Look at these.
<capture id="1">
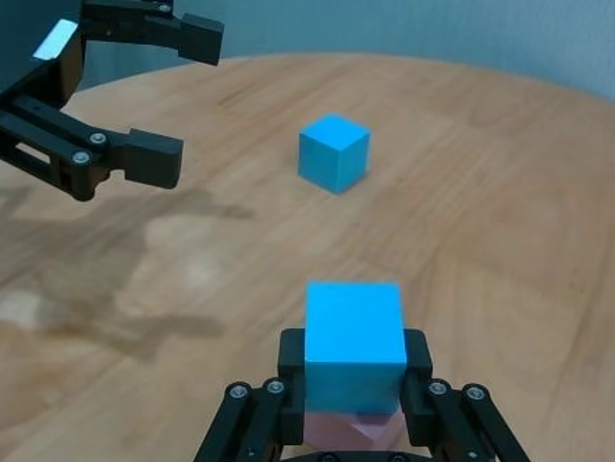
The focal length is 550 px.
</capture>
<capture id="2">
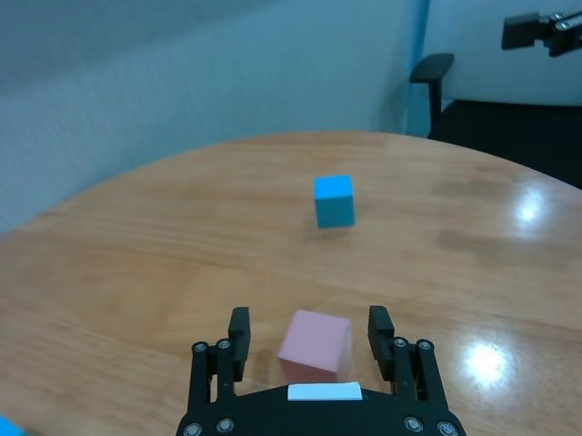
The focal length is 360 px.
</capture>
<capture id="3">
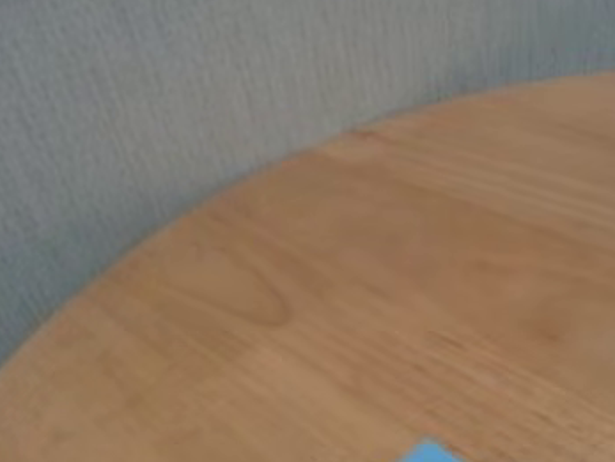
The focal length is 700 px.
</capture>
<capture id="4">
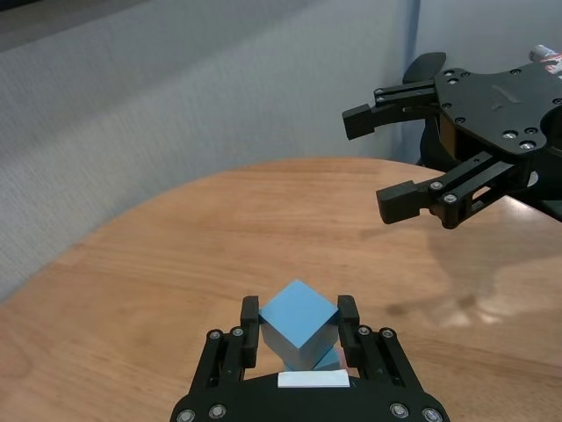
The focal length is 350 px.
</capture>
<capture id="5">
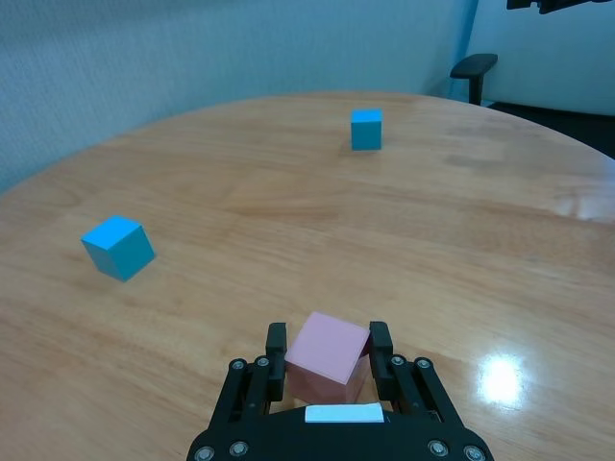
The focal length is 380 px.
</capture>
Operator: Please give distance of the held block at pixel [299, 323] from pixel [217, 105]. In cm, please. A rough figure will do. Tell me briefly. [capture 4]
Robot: Estimated: 47 centimetres.
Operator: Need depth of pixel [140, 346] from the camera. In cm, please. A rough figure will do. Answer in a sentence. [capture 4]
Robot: That's 29 centimetres.
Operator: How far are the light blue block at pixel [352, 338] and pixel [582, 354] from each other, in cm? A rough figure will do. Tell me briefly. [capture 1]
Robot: ~14 centimetres
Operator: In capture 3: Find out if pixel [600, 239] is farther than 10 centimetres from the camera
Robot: yes
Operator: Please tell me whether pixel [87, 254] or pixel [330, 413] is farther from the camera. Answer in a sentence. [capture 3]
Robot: That would be pixel [87, 254].
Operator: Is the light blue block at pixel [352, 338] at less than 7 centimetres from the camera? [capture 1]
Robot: no
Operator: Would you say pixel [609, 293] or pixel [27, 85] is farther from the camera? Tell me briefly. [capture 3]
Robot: Pixel [27, 85], by depth.
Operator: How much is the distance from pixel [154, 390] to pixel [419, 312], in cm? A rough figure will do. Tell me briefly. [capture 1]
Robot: ~12 centimetres
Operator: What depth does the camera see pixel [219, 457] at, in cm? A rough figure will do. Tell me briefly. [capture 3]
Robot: About 23 centimetres from the camera.
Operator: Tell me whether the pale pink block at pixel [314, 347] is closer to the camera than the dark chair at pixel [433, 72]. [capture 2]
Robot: yes
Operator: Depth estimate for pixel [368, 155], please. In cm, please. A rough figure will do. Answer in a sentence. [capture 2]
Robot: That's 37 centimetres.
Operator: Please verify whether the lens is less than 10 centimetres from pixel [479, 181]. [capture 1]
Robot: no
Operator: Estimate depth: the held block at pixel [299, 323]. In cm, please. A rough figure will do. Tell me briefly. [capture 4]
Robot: About 16 centimetres from the camera.
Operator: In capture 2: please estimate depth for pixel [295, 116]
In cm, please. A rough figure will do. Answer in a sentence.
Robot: Pixel [295, 116] sits about 73 centimetres away.
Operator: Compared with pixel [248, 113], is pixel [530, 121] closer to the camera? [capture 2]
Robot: no
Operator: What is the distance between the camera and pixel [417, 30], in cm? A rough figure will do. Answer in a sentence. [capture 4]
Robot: It's 109 centimetres away.
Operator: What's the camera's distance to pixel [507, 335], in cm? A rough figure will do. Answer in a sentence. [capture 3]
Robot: I'd estimate 25 centimetres.
